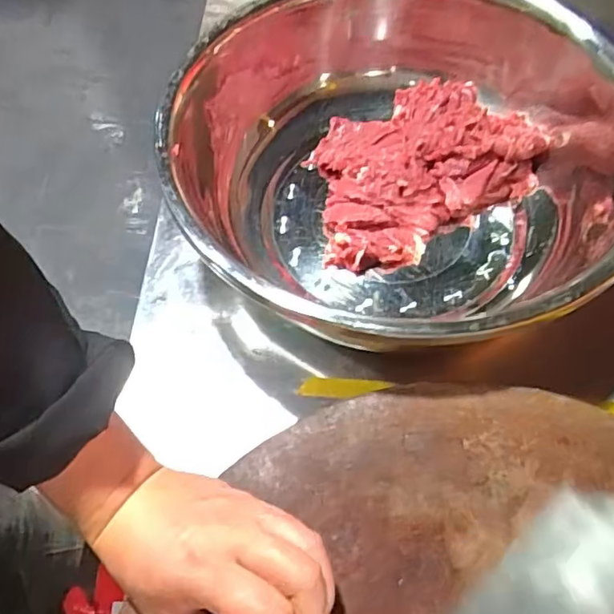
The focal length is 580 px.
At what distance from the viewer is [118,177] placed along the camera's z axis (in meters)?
1.688

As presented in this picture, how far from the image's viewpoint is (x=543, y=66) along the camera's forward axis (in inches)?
23.22

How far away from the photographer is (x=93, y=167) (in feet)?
5.675

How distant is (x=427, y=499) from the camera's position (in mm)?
361

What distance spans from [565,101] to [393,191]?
0.797ft

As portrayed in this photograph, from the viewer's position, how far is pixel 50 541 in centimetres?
63.3

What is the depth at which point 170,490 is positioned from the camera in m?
0.329

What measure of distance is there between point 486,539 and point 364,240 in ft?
0.901

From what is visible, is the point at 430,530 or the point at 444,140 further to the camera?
the point at 444,140

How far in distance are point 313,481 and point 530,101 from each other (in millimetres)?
478

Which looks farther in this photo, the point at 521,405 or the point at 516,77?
the point at 516,77

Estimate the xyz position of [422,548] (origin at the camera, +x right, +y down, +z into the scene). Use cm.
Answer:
(7.0, 14.5, 34.8)

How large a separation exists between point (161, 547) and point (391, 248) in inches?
13.07

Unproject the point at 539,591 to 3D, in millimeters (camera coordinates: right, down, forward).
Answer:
(126, 154, 314)

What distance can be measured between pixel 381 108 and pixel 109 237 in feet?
3.776

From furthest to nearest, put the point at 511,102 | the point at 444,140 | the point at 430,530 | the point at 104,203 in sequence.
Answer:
the point at 104,203 → the point at 511,102 → the point at 444,140 → the point at 430,530

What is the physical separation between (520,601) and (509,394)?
0.127 meters

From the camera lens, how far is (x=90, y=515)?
0.309 m

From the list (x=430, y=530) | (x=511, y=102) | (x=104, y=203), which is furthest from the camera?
(x=104, y=203)

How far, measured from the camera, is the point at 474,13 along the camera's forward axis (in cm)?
55.1

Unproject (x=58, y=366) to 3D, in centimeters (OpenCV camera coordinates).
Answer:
(-12.8, 3.1, 29.7)

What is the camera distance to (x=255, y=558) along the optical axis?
0.947 feet

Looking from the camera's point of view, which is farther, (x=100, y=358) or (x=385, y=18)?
(x=385, y=18)
